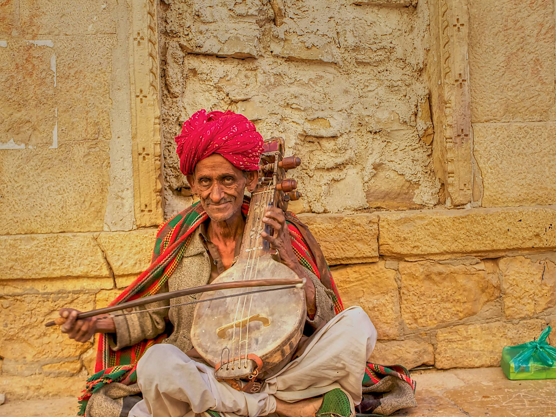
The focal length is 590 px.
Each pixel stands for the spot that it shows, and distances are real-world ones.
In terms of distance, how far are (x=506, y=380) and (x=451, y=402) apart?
0.50m

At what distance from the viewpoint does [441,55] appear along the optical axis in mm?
3425

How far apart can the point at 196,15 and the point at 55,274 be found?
5.55 feet

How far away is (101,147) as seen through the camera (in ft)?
10.5

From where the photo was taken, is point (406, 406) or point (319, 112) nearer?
point (406, 406)

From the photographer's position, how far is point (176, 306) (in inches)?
96.2

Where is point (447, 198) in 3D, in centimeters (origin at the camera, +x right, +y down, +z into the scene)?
(98, -6, 342)

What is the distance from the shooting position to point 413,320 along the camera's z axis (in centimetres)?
335

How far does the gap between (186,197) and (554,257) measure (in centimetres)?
215

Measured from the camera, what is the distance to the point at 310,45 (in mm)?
3592

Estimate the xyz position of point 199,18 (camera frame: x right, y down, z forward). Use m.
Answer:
(-0.47, -1.13, 3.52)

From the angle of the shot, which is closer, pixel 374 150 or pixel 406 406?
pixel 406 406

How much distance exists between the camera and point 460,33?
334 cm

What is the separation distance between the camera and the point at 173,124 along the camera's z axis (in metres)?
3.48

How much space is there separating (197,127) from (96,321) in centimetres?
98

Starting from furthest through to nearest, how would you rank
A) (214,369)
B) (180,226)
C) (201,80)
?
1. (201,80)
2. (180,226)
3. (214,369)

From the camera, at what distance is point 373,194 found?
362 centimetres

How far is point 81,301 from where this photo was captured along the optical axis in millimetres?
3136

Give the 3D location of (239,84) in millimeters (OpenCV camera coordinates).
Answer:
(-231, -741, 3559)

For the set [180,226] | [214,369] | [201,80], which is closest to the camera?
[214,369]

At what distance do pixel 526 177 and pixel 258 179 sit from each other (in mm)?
1593

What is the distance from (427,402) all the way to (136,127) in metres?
2.04

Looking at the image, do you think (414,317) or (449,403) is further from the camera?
(414,317)
